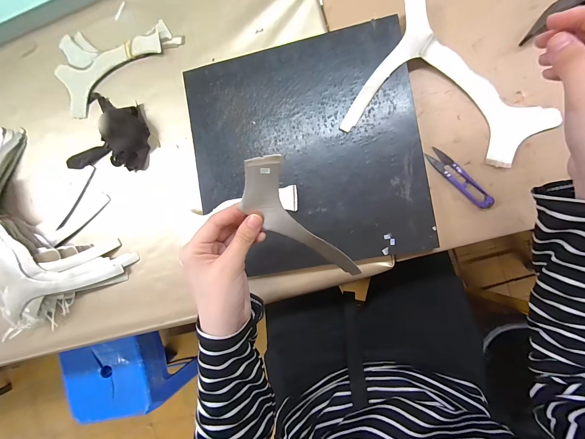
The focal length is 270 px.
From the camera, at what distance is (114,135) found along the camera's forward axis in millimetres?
384

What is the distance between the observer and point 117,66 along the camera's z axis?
41.2cm

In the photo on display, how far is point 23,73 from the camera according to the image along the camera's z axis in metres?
0.413

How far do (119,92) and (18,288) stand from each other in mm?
326

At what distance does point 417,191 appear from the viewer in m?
0.331

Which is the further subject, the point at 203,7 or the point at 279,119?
the point at 203,7

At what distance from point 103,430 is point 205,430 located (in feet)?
4.466

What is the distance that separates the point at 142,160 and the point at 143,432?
141.2 cm

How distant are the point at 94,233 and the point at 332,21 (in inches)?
18.97

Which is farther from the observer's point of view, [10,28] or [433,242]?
[10,28]

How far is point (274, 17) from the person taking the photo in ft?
1.248

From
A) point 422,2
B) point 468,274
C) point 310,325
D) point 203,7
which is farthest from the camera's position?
point 468,274

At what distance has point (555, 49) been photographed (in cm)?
21.0

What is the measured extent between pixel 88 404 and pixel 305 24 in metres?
1.017

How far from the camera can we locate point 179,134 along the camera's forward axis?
399 mm

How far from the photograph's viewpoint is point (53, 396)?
123.6 cm

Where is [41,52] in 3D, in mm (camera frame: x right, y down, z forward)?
(-392, -261, 414)

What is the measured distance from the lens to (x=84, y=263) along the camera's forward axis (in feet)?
1.317

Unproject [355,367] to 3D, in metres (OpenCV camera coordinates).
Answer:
(0.096, 0.225, 0.404)

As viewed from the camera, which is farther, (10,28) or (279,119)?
(10,28)

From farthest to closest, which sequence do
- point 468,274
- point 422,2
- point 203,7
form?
point 468,274 → point 203,7 → point 422,2

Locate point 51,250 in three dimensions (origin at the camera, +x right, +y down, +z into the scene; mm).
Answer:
(-365, 47, 400)

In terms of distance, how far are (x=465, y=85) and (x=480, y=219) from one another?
17.5 cm
